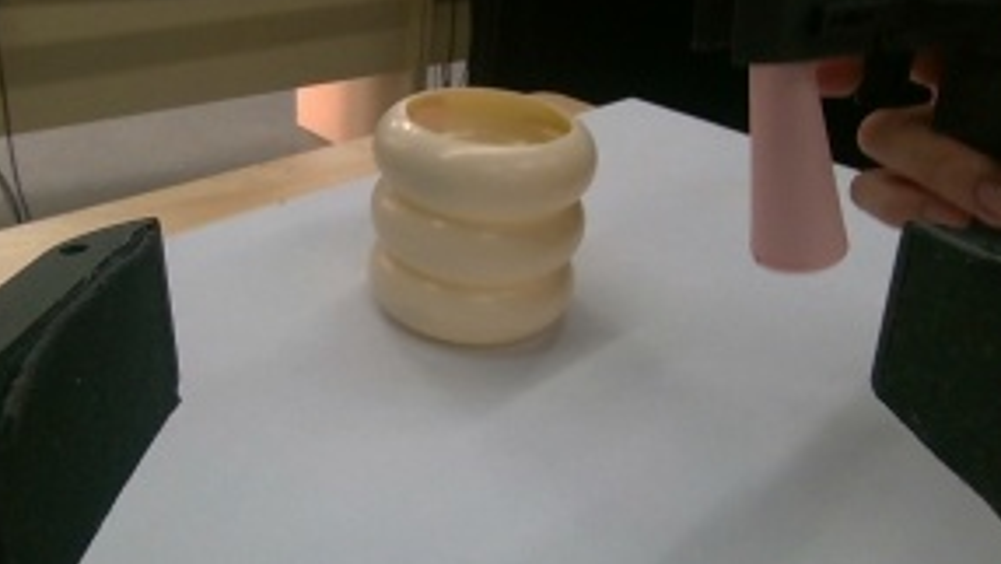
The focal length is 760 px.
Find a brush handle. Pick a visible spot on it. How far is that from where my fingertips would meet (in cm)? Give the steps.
Where the fingertips would meet: pixel (512, 252), depth ≈ 11.2 cm
Brush handle: pixel (796, 232), depth ≈ 24.1 cm
Ahead = object depth - fingertip depth = 24.1 - 11.2 = 12.9 cm
Right of the fingertips ≈ 10.2 cm
Down from the fingertips ≈ -0.4 cm
Distance = √(ahead² + right² + down²) = √(12.9² + 10.2² + (-0.4)²) = 16.5 cm
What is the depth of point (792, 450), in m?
0.315
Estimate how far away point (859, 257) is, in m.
0.469
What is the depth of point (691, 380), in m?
0.351
